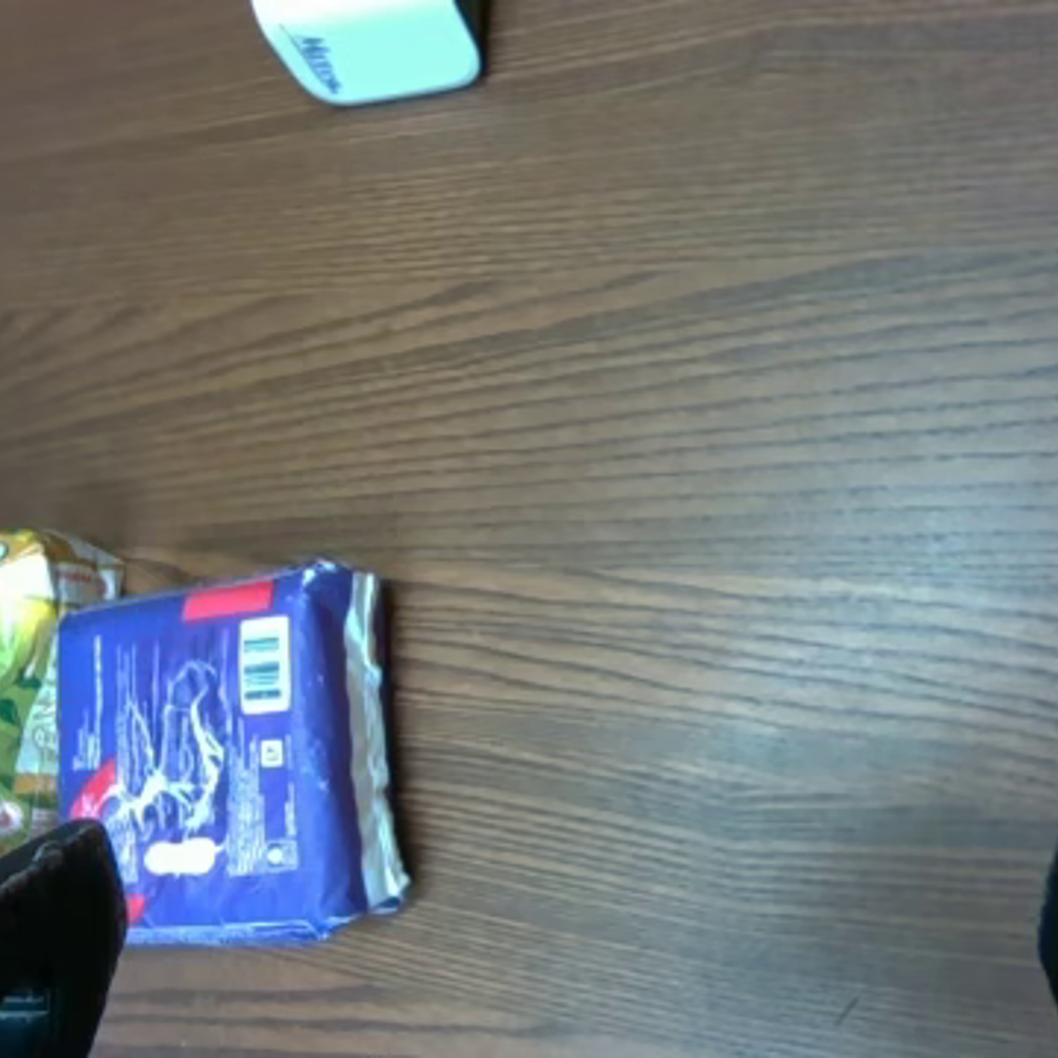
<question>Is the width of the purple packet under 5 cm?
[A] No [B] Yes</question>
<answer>[A] No</answer>
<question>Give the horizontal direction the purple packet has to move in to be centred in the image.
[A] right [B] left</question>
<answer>[A] right</answer>
